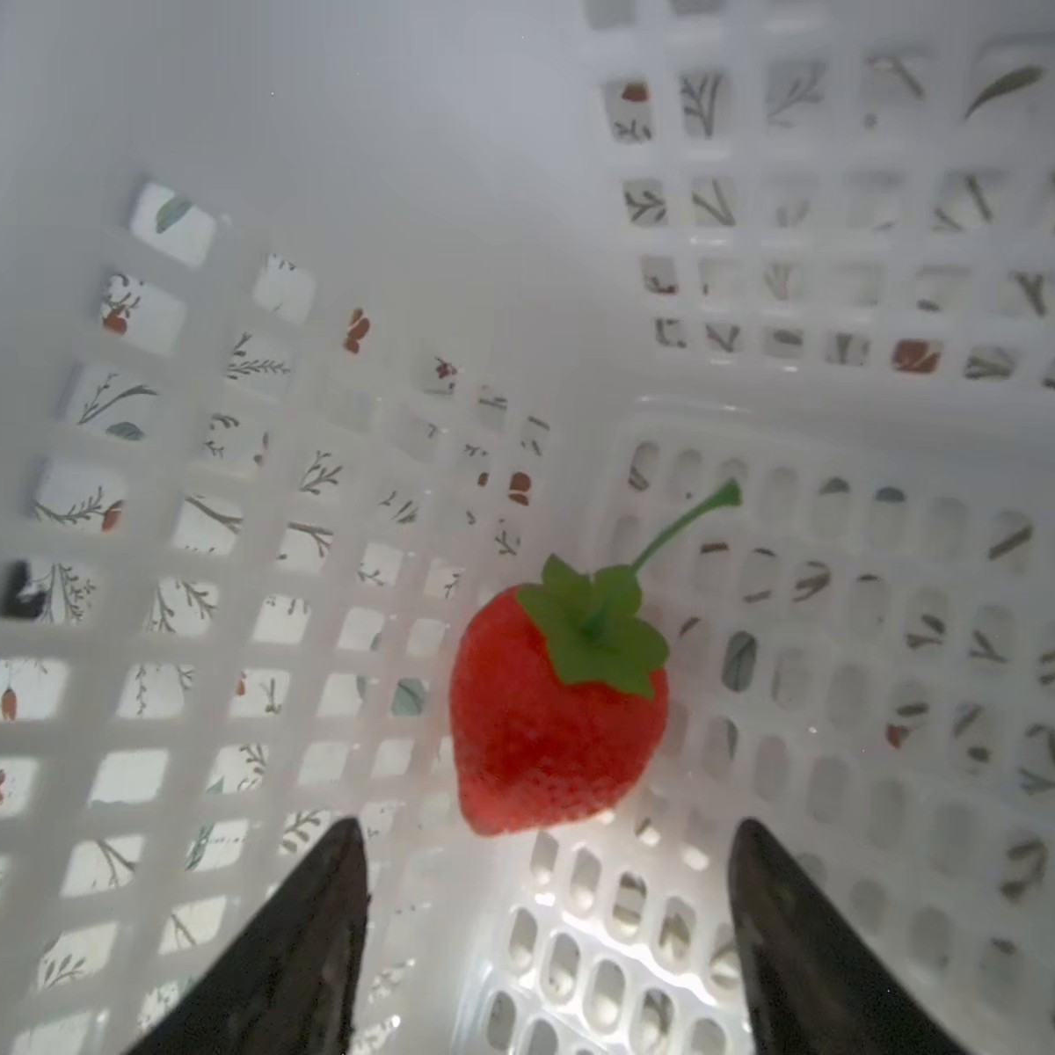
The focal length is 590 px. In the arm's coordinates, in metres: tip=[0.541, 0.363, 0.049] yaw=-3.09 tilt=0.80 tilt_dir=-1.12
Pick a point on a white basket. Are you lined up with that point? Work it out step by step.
White basket: pixel (570, 232)
Where the gripper would land, going straight down: (605, 821)
Error right in the image ≈ 0.009 m (measured parallel to the ground, though from here the point appears left of the landing spot)
Error up in the image ≈ 0.095 m
Image right, in the arm's axes = (cos(yaw), sin(yaw)) = (cos(-3.09), sin(-3.09)) = (-0.999, -0.052)
Image up, in the arm's axes = (-sin(yaw), cos(yaw)) = (0.052, -0.999)
Move = error right × image right + error up × image up = 0.009 × (-0.999, -0.052) + 0.095 × (0.052, -0.999) = (-0.004, -0.095) m
Goal = tip + move = (0.541, 0.363) + (-0.004, -0.095) = (0.537, 0.268) m
Distance to move = √((-0.004)² + (-0.095)²) = 0.095 m
Lined up (within 0.02 m)? 0.095 ≥ 0.02, so no
